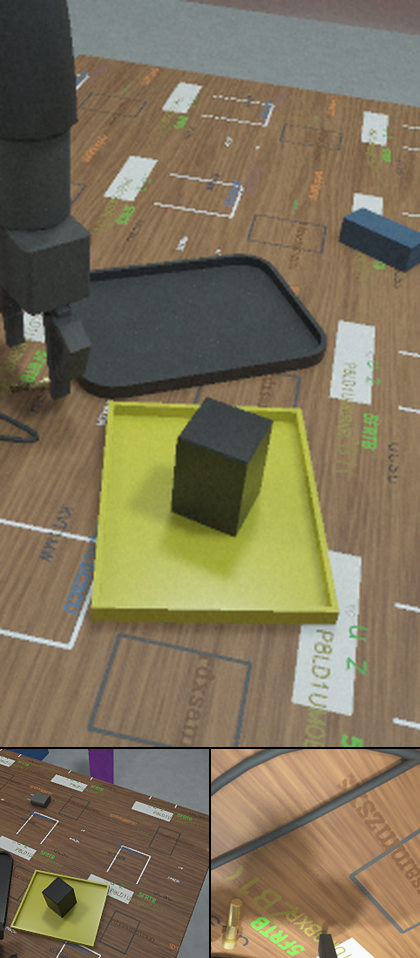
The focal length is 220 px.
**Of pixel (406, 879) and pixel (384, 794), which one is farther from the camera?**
pixel (406, 879)

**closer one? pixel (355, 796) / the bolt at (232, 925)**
pixel (355, 796)

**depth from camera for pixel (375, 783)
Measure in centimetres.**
9.2 centimetres

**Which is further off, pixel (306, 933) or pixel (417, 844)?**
pixel (306, 933)

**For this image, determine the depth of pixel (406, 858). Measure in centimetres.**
11.6 centimetres

